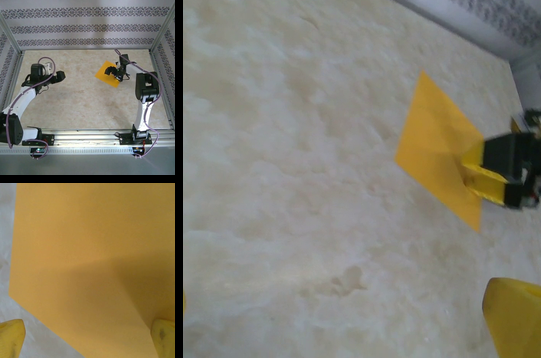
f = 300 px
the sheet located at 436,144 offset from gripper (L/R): 16 centimetres right
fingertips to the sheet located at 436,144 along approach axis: 37 centimetres
